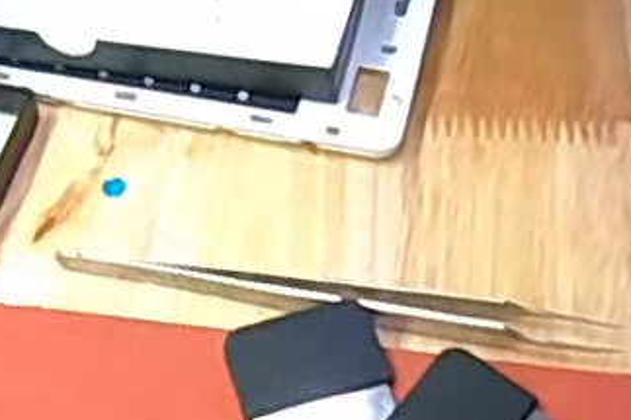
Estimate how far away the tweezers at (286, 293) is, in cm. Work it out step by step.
Edge pixels: (58, 265), (617, 338)
Actual size across the view ≈ 15.5 cm
Size in pixels = √((617 - 58)² + (338 - 265)²) = 564 px
Focal length ≈ 1190 px
Distance from the camera = focal length · actual size / size in pixels = 1190 · 15.5 / 564 = 32.7 cm
